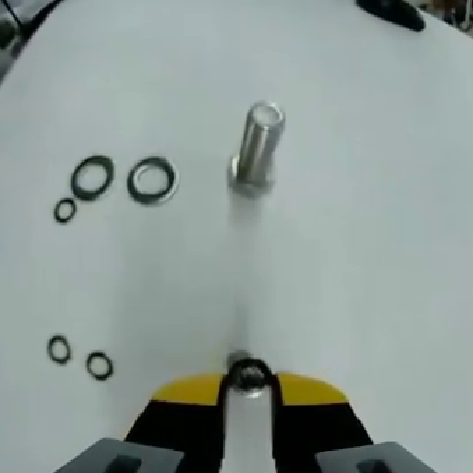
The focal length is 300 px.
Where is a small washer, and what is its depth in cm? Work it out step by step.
Location: (154, 162)
Endpoints: (134, 199), (170, 163)
Size in the image = sqrt((170 - 134)^2 + (199 - 163)^2) = 51 px
Physical size: about 3.4 cm
Depth = focal length * physical size / size in the image = 300 * 3.4 / 51 = 20.0 cm
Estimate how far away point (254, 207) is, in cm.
19.1
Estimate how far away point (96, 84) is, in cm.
20.8
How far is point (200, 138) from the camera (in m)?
0.200
